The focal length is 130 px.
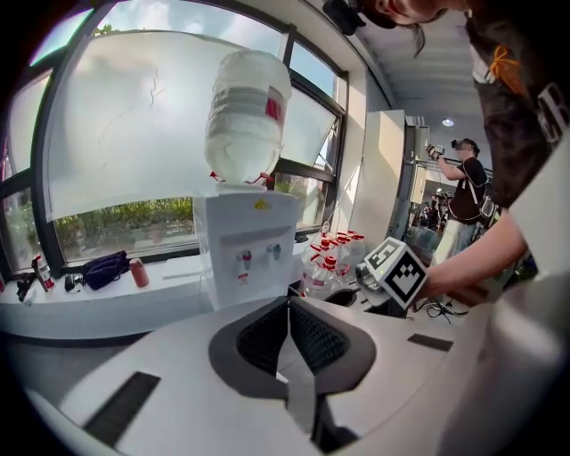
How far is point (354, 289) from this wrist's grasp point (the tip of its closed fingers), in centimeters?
15.3

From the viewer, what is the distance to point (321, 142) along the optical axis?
1.337m

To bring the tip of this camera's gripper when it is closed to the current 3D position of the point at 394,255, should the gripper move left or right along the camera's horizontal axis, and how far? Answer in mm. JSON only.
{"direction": "right", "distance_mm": 135}

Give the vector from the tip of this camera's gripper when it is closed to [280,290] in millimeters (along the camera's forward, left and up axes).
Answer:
(458, 41, -222)

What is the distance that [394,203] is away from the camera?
1.077m

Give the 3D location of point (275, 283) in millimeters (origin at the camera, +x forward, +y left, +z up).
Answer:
(540, 50, -229)

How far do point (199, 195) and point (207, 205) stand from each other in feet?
0.256

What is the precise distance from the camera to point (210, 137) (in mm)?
303

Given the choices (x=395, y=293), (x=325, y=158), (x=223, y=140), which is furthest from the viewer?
(x=325, y=158)

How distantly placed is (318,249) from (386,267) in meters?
0.789

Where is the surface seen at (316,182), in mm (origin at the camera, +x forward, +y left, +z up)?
(1503, -340, 551)

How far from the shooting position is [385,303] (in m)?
0.142

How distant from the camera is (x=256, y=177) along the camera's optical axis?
399 mm

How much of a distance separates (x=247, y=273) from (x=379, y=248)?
386 mm

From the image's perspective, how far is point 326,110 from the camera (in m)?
1.183

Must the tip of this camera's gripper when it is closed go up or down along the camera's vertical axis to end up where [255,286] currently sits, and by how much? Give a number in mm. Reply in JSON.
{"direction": "down", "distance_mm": 161}

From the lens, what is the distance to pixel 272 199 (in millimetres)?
377

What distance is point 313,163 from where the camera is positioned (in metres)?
1.375

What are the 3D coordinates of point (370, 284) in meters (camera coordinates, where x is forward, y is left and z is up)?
(0.174, -0.125, -0.083)

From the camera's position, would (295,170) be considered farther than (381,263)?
Yes

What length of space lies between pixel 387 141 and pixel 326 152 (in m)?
0.718

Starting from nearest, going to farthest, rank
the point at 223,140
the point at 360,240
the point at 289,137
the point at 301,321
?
1. the point at 301,321
2. the point at 223,140
3. the point at 289,137
4. the point at 360,240

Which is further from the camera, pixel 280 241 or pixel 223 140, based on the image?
pixel 280 241

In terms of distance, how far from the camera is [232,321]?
0.062 meters

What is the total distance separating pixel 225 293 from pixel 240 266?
9.9 cm

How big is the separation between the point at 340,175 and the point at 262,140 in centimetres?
139.4

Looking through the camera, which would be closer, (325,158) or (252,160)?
(252,160)
